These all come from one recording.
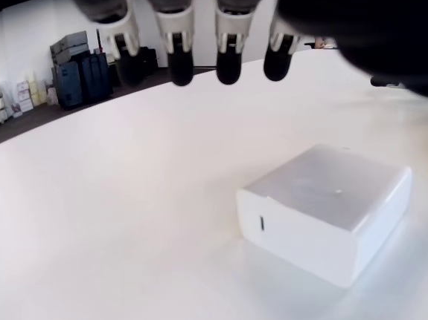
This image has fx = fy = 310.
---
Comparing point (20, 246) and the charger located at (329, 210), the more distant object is point (20, 246).
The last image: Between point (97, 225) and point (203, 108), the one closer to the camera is point (97, 225).
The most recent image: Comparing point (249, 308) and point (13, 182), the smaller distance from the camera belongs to point (249, 308).
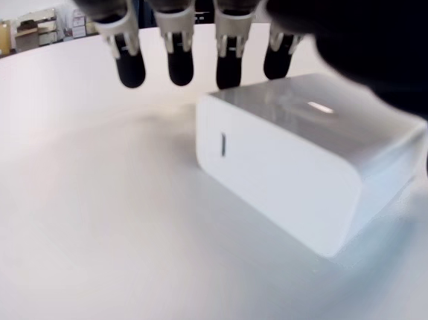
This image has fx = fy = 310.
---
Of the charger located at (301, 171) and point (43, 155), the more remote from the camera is point (43, 155).
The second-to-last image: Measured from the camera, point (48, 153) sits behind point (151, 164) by 0.078m.
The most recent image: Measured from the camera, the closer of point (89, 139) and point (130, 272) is point (130, 272).
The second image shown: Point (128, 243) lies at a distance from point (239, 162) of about 0.042m.
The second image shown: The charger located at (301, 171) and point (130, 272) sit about 0.050m from each other.
